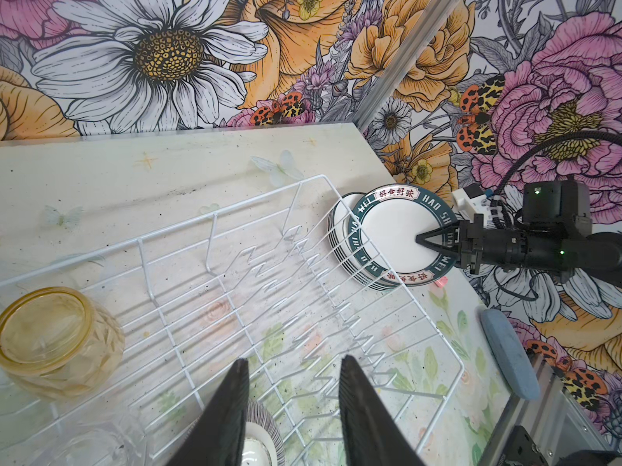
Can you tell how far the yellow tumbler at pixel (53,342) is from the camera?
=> 19.3 cm.
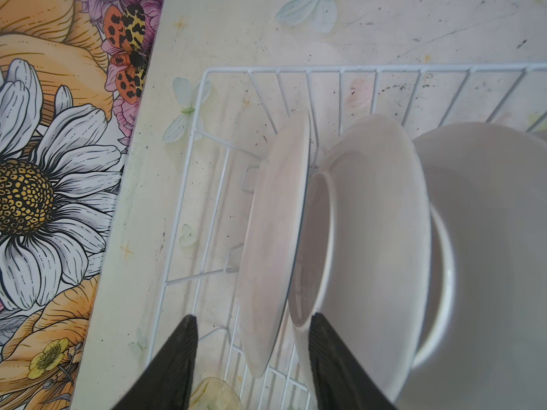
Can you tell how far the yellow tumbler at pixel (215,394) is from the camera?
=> 31.8 cm.
